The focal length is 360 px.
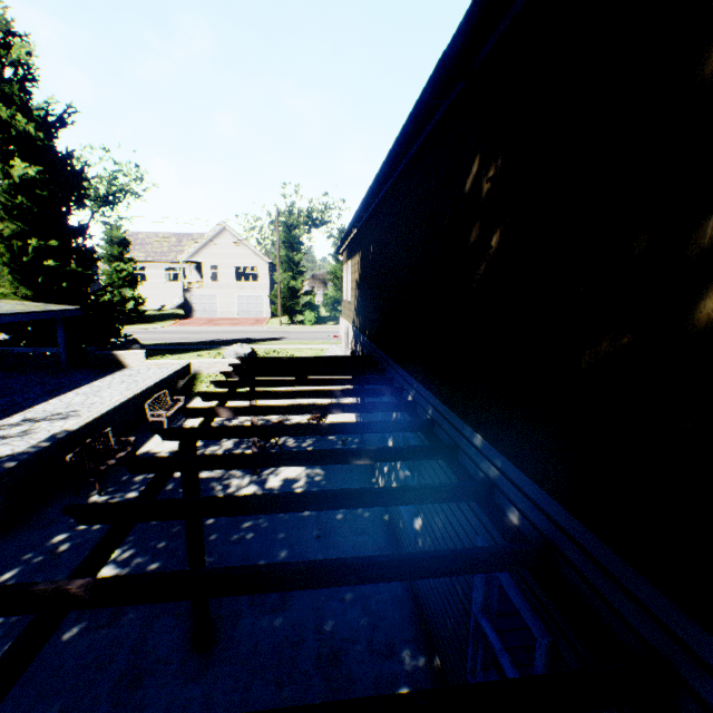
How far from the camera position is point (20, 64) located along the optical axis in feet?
48.7

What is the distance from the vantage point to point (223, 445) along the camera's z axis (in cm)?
1138

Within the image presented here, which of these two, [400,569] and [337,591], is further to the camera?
[337,591]

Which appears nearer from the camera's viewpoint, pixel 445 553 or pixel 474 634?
pixel 445 553

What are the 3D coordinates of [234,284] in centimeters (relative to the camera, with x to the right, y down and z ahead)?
(-1485, -875, 4341)

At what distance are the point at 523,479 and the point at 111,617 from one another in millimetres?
6348

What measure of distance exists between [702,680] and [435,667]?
13.9 ft

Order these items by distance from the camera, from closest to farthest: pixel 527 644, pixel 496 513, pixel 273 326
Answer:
1. pixel 496 513
2. pixel 527 644
3. pixel 273 326

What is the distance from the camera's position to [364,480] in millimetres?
9305

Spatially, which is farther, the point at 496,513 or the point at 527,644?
the point at 527,644

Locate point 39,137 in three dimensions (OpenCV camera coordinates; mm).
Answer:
(-13419, -9269, 15094)

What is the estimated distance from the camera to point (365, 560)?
2225mm

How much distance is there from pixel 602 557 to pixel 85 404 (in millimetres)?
14559

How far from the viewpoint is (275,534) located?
23.7 feet

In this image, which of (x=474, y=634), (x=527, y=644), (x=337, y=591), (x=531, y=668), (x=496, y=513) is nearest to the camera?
(x=496, y=513)

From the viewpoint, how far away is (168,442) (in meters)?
11.5

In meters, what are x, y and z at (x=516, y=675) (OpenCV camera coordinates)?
(1.31, 2.61, 2.91)

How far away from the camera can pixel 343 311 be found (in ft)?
59.7

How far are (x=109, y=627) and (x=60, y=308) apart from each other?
15.8 meters

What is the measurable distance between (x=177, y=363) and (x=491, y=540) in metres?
18.1

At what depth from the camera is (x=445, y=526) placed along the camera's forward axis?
437cm

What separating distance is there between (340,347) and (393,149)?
1689 cm

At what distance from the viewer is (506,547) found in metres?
2.35
